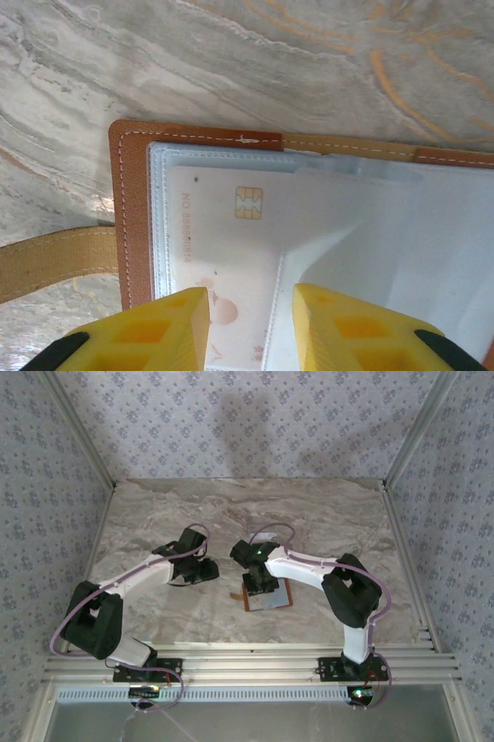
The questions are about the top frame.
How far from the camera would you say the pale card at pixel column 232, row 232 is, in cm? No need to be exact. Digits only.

11

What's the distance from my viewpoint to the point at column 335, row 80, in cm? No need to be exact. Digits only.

10

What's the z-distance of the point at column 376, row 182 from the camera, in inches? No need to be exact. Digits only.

4

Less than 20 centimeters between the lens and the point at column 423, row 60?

yes

